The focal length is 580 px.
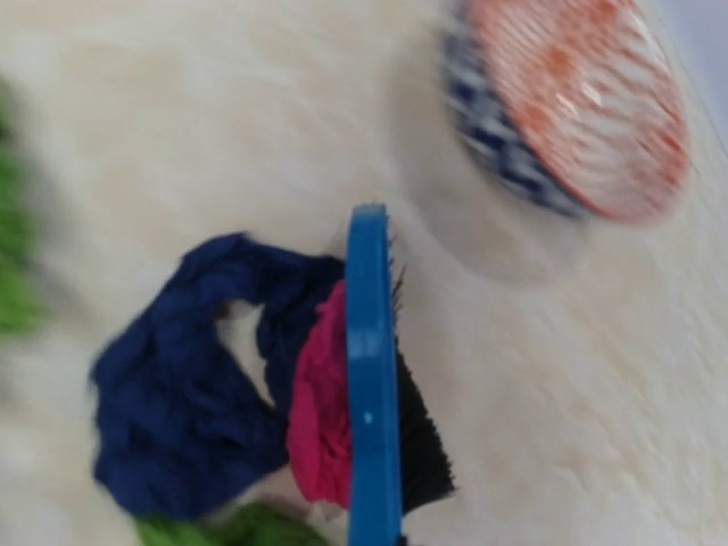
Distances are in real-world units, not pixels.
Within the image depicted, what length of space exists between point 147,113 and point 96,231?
41 millimetres

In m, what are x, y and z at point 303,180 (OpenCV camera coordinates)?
(-0.018, -0.031, 0.192)

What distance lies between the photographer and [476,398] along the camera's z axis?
0.692 feet

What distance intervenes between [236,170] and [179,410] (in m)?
0.077

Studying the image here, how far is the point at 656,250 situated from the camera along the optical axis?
0.950 feet

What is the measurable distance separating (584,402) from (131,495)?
0.614ft

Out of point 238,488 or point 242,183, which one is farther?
point 242,183

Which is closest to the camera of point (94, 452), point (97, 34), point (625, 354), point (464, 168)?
point (94, 452)

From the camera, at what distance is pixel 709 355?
0.301 m

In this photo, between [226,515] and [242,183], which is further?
[242,183]

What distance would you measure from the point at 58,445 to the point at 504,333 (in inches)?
6.37

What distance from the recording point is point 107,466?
0.458ft

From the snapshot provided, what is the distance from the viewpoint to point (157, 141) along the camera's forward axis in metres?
0.169

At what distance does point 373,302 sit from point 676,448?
24.0 cm

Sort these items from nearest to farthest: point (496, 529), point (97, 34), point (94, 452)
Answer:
point (94, 452), point (97, 34), point (496, 529)

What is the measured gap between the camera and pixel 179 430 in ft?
0.481

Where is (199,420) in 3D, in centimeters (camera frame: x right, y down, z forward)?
(-4.3, 3.9, 15.0)

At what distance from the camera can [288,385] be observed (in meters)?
0.164

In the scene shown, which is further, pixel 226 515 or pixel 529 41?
pixel 529 41

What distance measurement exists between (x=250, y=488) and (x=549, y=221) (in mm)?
168

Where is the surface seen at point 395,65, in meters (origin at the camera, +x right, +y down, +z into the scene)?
(0.015, -0.082, 0.221)

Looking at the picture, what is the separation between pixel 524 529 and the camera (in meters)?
0.212

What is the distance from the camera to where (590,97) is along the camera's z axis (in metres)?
0.244
